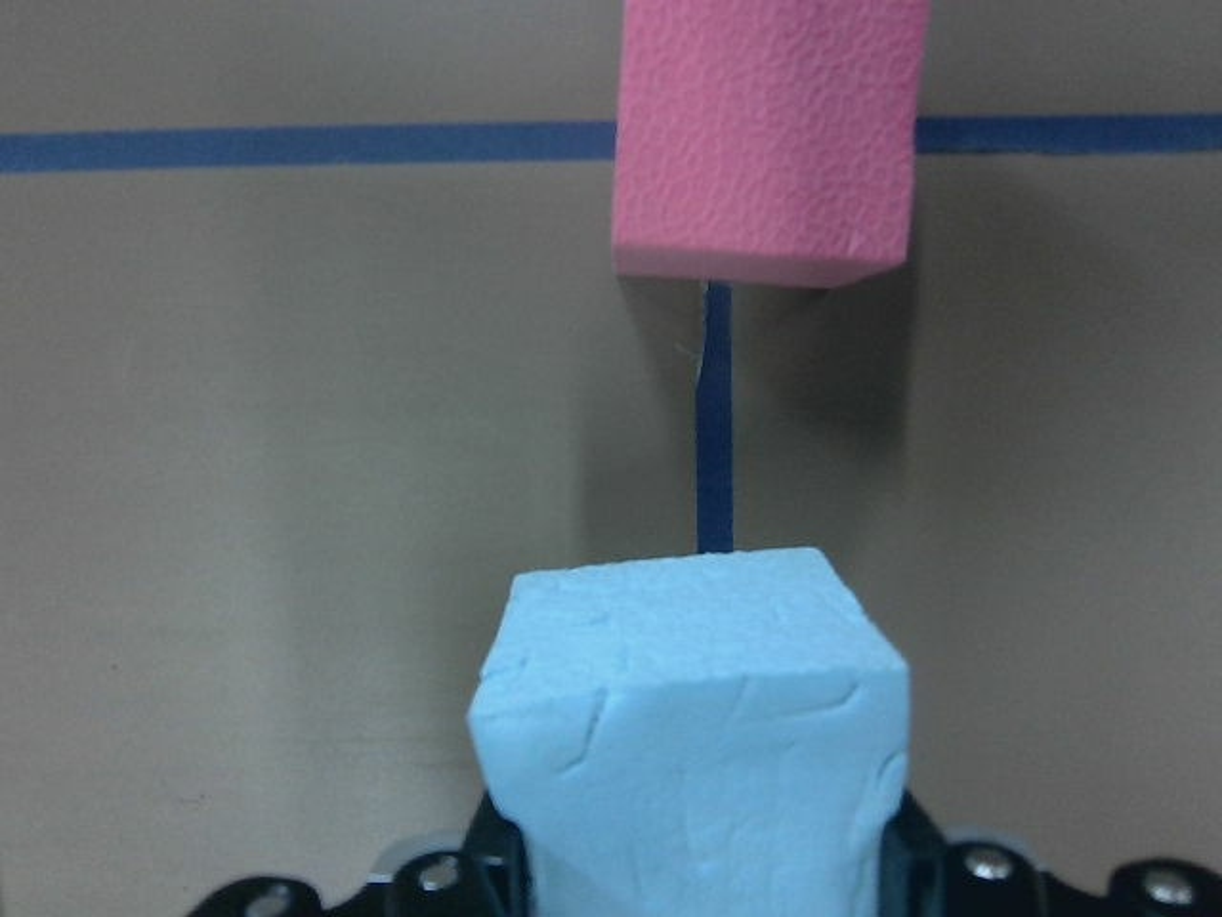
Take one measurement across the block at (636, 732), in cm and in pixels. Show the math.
True size ~ 5.9 cm
Edges: (472, 732), (905, 732)
Size in the image = 905 - 472 = 433 px
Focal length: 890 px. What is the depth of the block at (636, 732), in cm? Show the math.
Depth = focal length * true size / size in the image = 890 * 5.9 / 433 = 12.1 cm
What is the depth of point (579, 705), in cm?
11.9
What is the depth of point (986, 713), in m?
0.248
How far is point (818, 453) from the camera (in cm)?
24.0
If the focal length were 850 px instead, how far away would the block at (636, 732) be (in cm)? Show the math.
Depth = focal length * true size / size in the image = 850 * 5.9 / 433 = 11.6 cm
